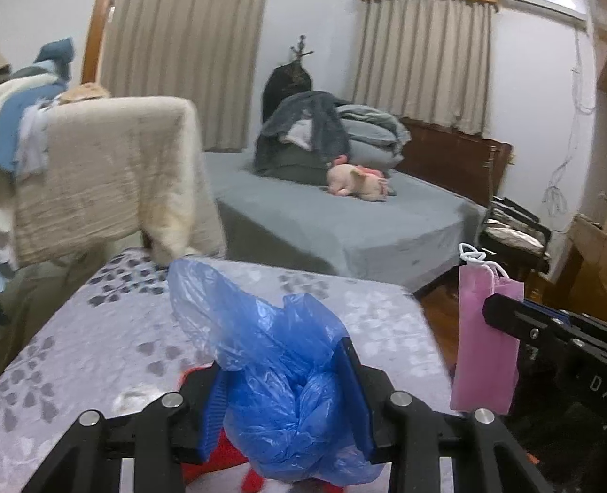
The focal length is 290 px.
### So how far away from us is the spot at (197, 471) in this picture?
0.17 m

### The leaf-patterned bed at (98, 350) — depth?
0.27 m

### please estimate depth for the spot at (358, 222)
0.98 m

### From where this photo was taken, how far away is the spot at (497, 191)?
1.97 m

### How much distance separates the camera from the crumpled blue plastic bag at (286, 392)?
0.10 m

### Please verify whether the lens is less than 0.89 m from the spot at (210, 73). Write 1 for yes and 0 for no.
0

